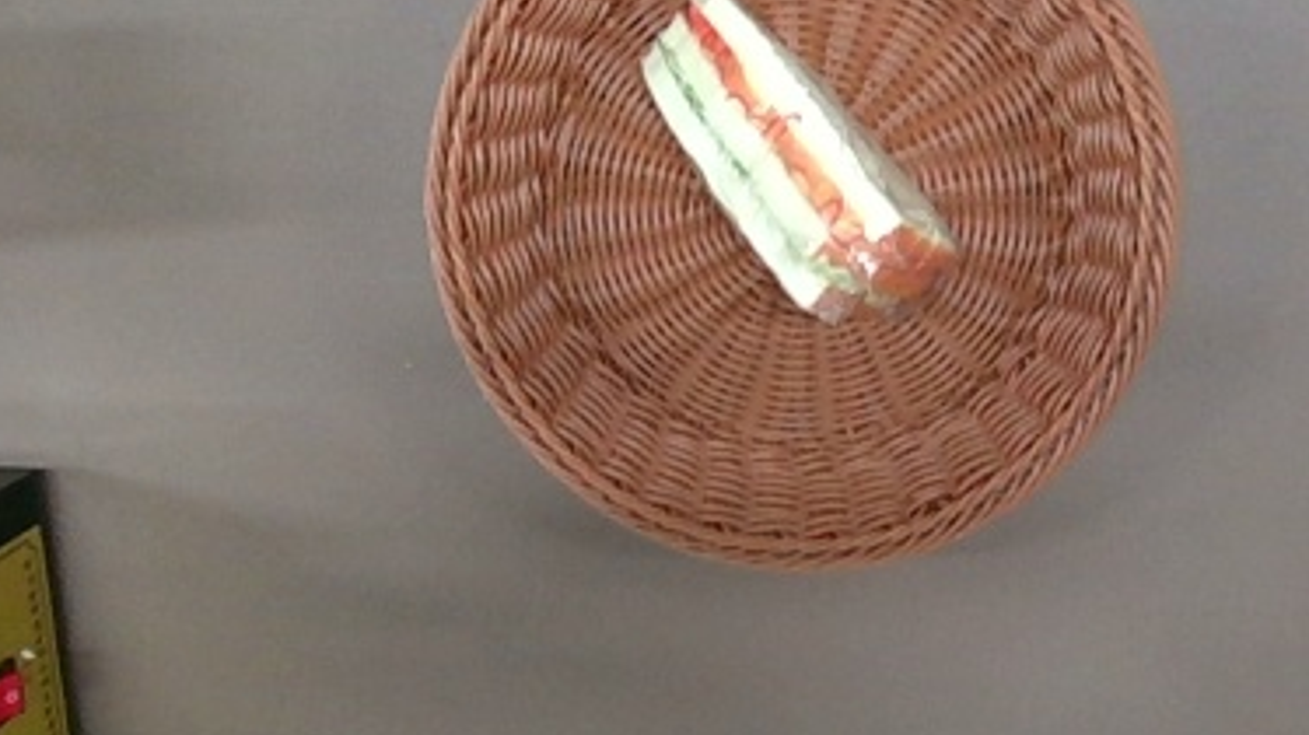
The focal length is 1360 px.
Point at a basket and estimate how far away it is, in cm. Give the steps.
Location: (565, 365)
Opposite edges: (428, 192), (1177, 192)
Apparent size = 1177 − 428 = 749 px
Physical size ≈ 29.0 cm
Depth = focal length × physical size ÷ apparent size = 1360 × 29.0 ÷ 749 = 52.7 cm
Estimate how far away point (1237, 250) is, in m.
0.585
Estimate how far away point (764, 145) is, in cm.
48.1
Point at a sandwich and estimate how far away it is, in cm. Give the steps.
Location: (796, 148)
Opposite edges: (723, 213), (842, 109)
Apparent size = √((842 − 723)² + (213 − 109)²) = 158 px
Physical size ≈ 5.5 cm
Depth = focal length × physical size ÷ apparent size = 1360 × 5.5 ÷ 158 = 47.3 cm
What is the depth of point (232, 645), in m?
0.638
